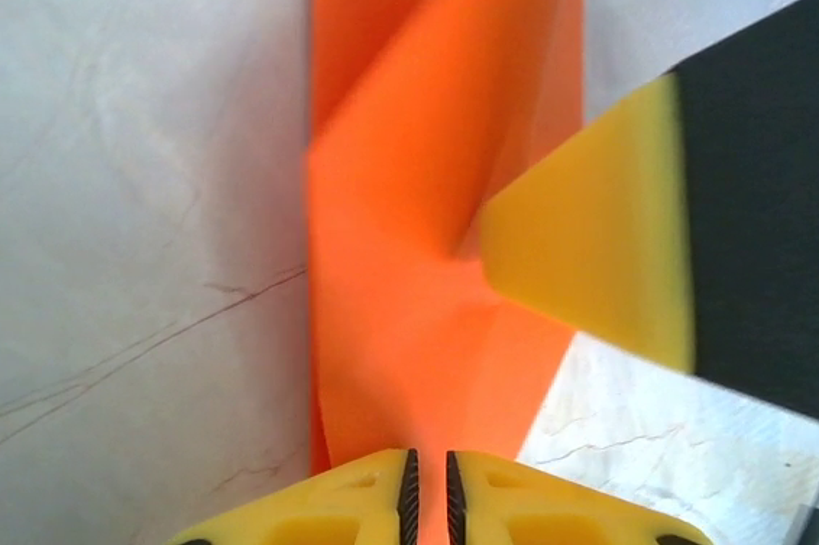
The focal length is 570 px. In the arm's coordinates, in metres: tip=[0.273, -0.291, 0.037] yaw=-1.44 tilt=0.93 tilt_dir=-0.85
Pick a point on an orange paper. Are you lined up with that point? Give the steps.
Orange paper: pixel (446, 16)
Where the gripper would land, going straight down: (361, 455)
Gap right in the picture ≈ 0.019 m
Gap up in the picture ≈ 0.086 m
Picture right, in the arm's axes = (cos(yaw), sin(yaw)) = (cos(-1.44), sin(-1.44)) = (0.130, -0.991)
Picture up, in the arm's axes = (-sin(yaw), cos(yaw)) = (0.991, 0.130)
Move = gap right × picture right + gap up × picture up = 0.019 × (0.130, -0.991) + 0.086 × (0.991, 0.130) = (0.088, -0.008) m
Goal = tip + move = (0.273, -0.291) + (0.088, -0.008) = (0.361, -0.299) m
Distance to move = √(0.088² + (-0.008)²) = 0.088 m
Lined up (within 0.02 m)? 0.088 ≥ 0.02, so no
